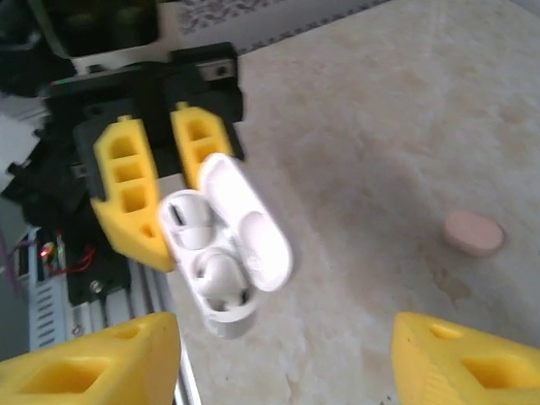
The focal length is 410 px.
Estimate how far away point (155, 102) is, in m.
0.199
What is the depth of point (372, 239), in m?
0.468
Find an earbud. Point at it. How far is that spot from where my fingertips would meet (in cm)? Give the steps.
Where the fingertips would meet: at (285, 332), depth ≈ 9.3 cm
Earbud: at (190, 210), depth ≈ 15.0 cm
Ahead = object depth − fingertip depth = 15.0 − 9.3 = 5.7 cm
Right of the fingertips ≈ -3.5 cm
Down from the fingertips ≈ -2.4 cm
Distance = √(ahead² + right² + down²) = √(5.7² + (-3.5)² + (-2.4)²) = 7.1 cm
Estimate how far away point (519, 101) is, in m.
0.571
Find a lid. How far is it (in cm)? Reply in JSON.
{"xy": [231, 194], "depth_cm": 15.2}
